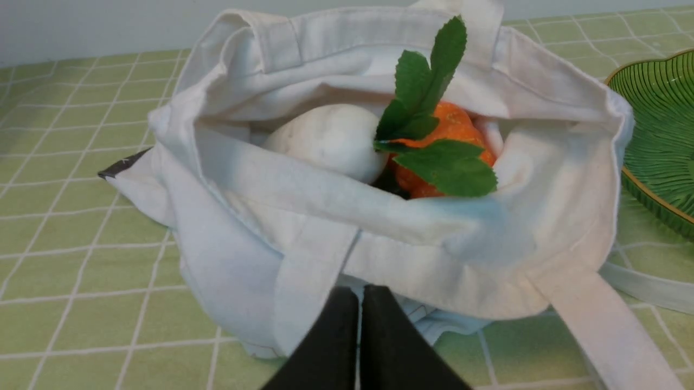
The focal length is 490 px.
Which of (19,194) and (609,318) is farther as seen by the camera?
(19,194)

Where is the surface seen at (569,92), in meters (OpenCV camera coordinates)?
(0.110, -0.054, 0.246)

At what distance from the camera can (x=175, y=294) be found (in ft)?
0.96

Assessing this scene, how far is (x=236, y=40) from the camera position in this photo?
0.26 metres

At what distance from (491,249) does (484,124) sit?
94 millimetres

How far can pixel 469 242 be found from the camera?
22.0cm

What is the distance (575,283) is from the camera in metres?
0.22

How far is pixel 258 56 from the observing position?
0.878 feet

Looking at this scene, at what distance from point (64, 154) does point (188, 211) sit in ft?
0.82

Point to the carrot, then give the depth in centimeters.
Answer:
(458,125), 27.1 centimeters

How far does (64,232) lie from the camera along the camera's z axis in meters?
0.34

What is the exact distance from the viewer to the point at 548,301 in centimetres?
21.8

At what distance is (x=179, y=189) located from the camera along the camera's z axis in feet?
0.74

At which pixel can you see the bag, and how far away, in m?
(244,260), 0.209 m

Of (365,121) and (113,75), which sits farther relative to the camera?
(113,75)

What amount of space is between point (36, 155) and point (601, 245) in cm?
42.0

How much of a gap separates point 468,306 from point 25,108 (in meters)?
0.46

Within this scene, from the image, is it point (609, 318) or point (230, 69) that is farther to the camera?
point (230, 69)

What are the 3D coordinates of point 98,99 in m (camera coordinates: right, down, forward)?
(-0.238, -0.096, 0.469)
